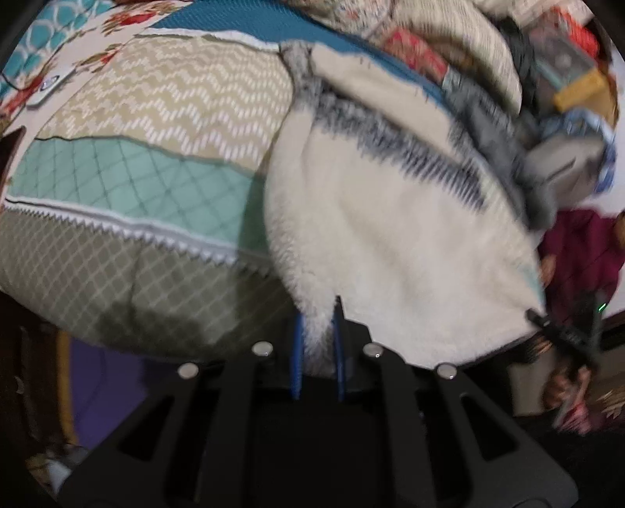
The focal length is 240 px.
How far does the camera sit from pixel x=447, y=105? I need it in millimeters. 602 millimeters, roughly.
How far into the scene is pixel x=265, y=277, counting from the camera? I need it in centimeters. Around 19 centimeters.
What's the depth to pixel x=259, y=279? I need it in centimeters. Its depth is about 19 centimeters.
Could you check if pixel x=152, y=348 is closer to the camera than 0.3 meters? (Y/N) Y.
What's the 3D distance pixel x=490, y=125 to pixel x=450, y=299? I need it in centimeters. Looks like 72 centimeters.
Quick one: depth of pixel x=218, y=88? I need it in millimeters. 235 millimeters or so.
